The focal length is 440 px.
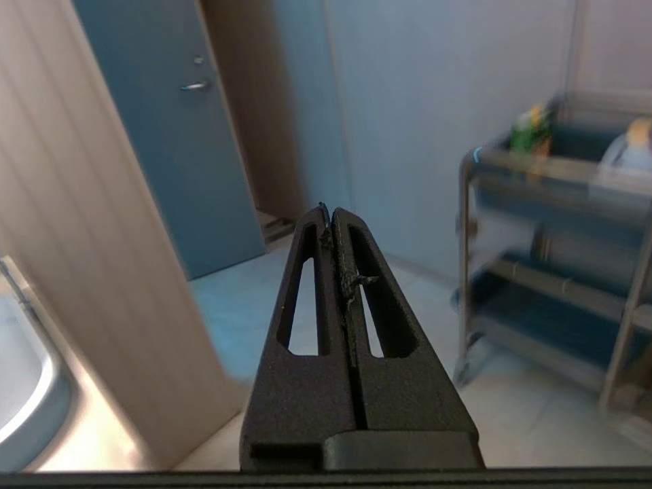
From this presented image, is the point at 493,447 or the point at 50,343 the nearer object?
the point at 50,343

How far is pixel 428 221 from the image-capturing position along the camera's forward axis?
1838 mm

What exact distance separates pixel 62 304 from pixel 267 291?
1112mm

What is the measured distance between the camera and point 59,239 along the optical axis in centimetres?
96.8

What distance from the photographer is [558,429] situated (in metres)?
1.346

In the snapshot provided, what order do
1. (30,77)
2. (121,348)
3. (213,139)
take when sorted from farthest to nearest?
(213,139) → (121,348) → (30,77)

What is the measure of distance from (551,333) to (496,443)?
372 mm

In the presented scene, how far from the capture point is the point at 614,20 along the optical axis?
3.448 feet

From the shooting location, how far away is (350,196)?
2.100m

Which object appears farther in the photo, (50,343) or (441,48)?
(441,48)

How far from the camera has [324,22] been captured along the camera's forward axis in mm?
1685

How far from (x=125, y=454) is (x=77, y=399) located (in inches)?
5.28

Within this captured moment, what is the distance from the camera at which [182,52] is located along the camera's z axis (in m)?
1.736

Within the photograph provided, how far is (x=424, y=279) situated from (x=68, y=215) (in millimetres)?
1464

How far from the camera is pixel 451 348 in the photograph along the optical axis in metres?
1.690

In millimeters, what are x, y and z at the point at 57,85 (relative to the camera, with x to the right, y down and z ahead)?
(-564, -333, 893)

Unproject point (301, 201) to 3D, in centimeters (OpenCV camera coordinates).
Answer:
(-13.6, -22.9, 235.9)
